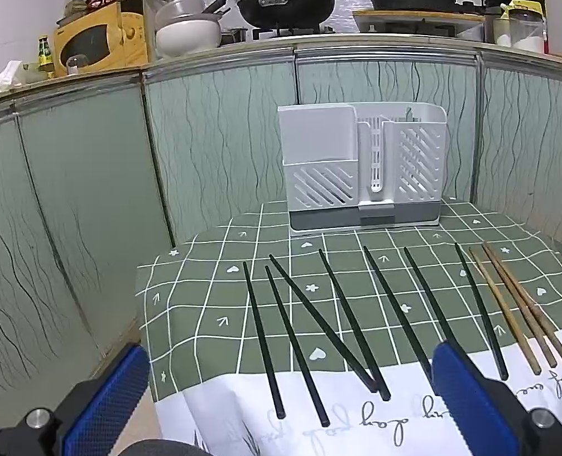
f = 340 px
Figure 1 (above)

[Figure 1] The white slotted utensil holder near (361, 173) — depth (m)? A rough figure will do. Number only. 0.48
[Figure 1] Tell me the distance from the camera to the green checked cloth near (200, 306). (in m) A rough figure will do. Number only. 0.37
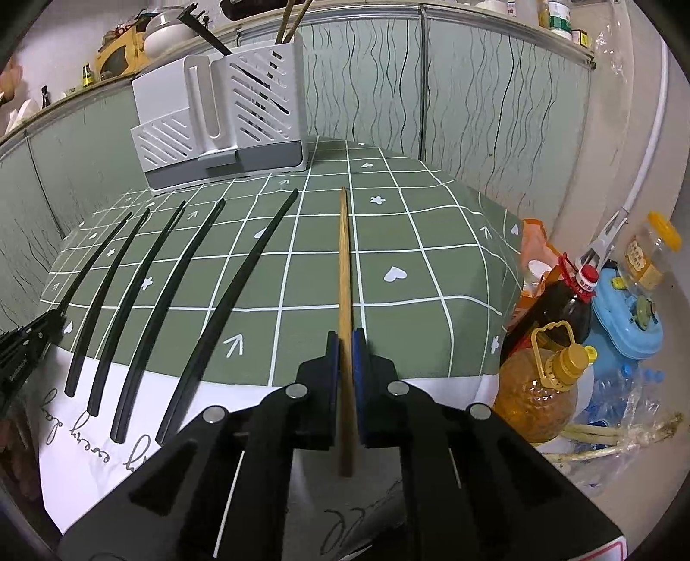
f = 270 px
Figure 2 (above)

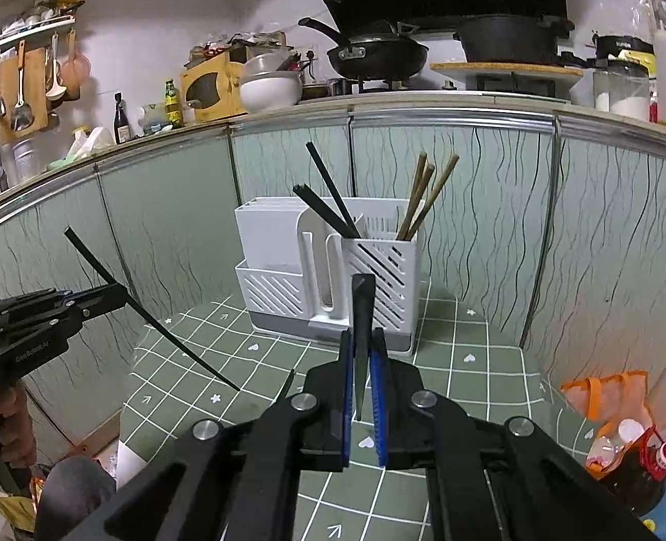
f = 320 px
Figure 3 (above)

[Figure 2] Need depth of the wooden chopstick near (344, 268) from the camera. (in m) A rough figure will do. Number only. 0.17
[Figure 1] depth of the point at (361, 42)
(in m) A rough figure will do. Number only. 0.72
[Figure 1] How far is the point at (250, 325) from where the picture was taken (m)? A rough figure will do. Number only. 0.34
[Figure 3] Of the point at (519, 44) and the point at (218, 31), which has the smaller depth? point at (519, 44)
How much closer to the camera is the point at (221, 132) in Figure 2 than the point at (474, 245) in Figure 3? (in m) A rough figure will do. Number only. 0.36
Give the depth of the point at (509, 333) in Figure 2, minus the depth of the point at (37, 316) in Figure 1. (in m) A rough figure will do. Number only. -0.10
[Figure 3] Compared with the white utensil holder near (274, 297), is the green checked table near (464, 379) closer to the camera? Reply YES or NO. YES
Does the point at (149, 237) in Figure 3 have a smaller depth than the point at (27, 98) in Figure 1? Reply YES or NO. NO
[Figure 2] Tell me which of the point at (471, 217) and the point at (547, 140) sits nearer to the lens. point at (471, 217)
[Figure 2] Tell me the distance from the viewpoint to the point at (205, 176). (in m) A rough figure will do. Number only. 0.30
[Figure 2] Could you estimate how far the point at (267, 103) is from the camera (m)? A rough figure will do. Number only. 0.24
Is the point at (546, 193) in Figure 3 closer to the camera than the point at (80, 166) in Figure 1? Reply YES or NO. YES
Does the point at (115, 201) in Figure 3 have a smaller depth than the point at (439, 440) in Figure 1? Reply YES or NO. NO
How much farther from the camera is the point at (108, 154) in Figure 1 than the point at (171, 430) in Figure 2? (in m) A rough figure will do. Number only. 0.70
